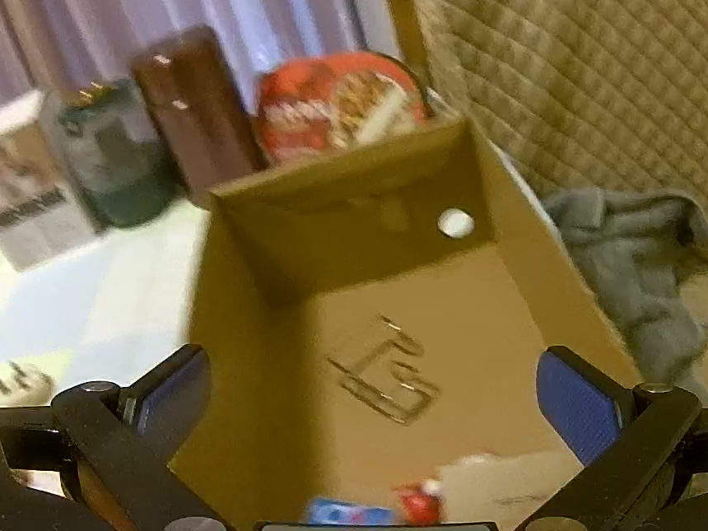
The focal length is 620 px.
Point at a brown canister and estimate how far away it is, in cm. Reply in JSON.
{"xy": [181, 74], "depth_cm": 65.0}
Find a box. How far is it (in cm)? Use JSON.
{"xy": [7, 167], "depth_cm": 65.7}
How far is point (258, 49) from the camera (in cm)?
156.2
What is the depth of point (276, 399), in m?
0.452
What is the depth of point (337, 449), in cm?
41.0
